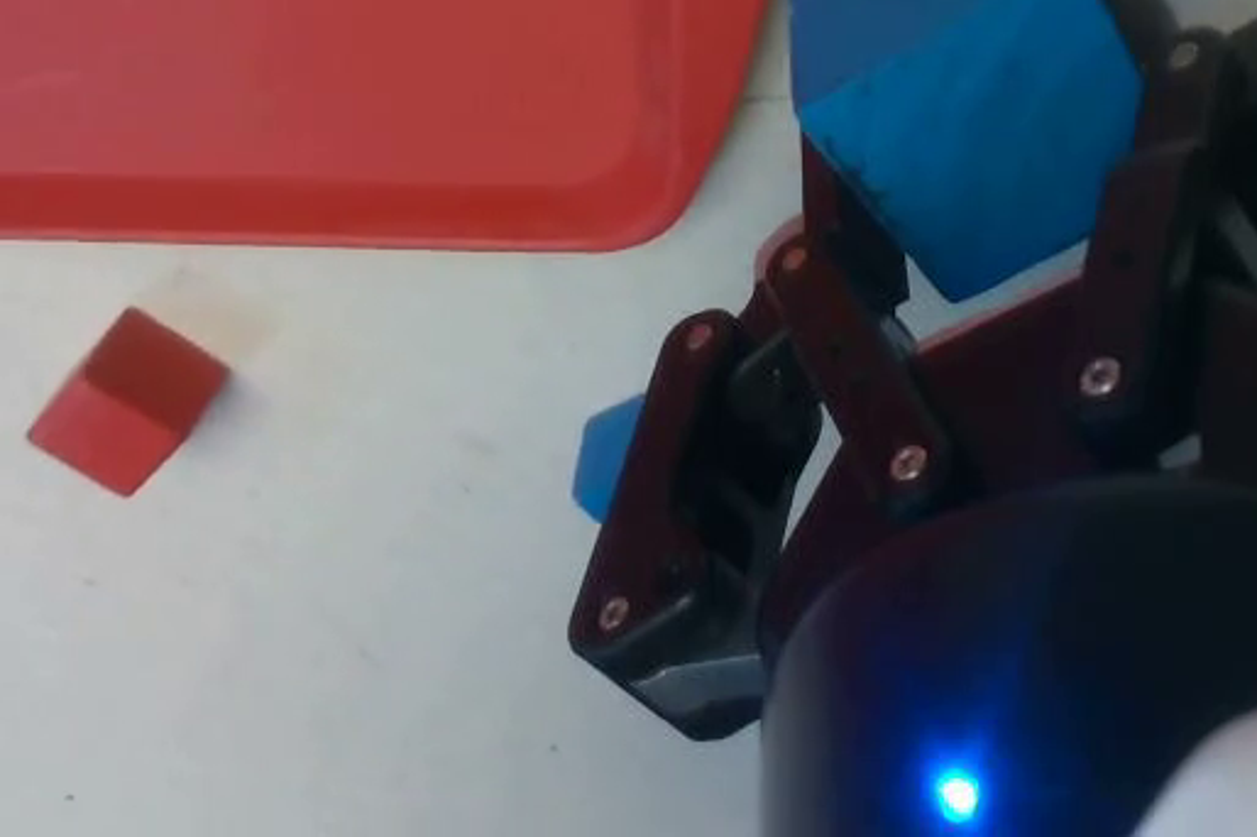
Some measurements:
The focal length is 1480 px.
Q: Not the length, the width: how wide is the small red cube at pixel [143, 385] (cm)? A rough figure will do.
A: 4
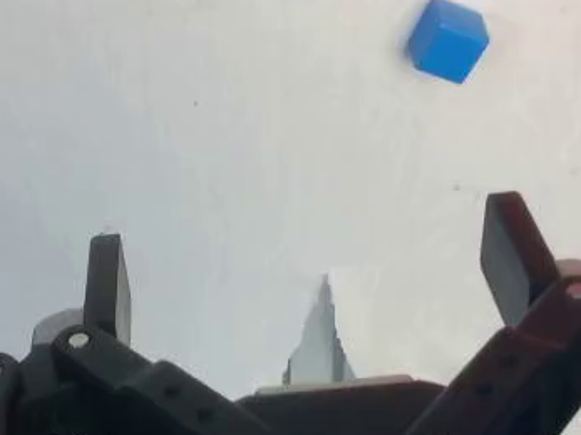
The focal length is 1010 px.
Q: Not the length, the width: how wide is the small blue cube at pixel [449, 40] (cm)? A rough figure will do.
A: 4
